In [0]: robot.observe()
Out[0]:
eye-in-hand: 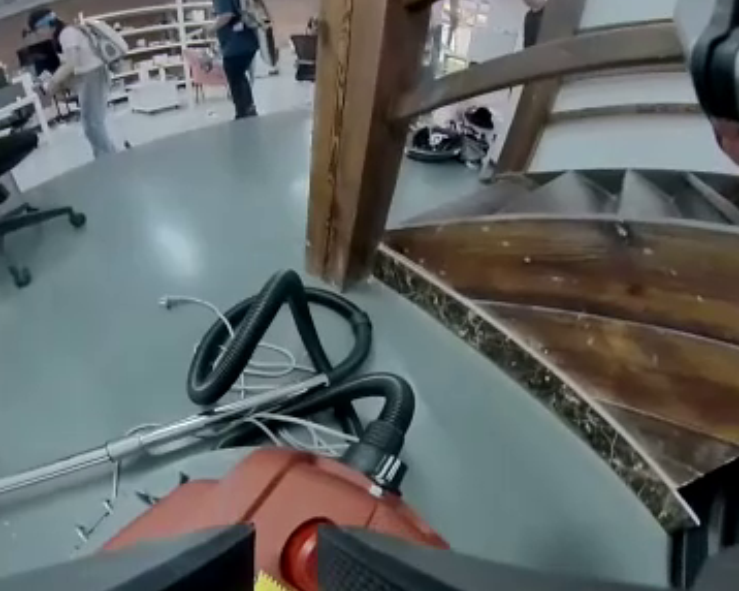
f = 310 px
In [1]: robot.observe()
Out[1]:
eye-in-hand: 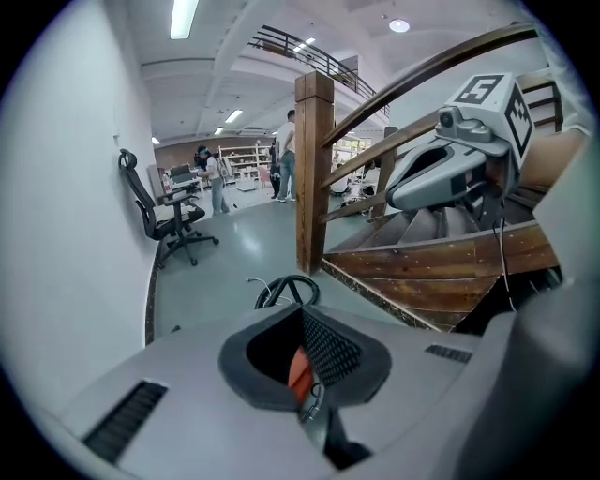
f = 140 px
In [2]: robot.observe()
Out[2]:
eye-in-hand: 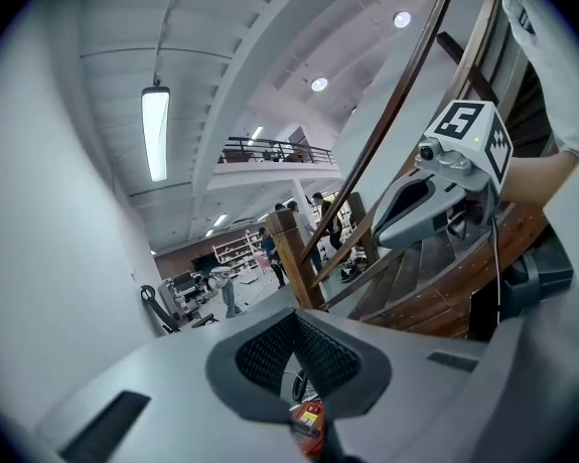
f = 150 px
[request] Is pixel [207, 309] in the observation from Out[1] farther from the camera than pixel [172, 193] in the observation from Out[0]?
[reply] nope
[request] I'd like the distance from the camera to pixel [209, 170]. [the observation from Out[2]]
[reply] approx. 201.1 centimeters
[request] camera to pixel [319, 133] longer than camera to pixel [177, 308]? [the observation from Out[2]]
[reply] yep
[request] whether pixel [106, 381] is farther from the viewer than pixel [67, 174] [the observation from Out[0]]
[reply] nope
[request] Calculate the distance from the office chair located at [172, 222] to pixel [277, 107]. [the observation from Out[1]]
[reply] approx. 450.0 centimeters
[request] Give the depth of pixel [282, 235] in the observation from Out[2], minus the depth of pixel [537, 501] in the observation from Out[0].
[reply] 50.5 centimeters
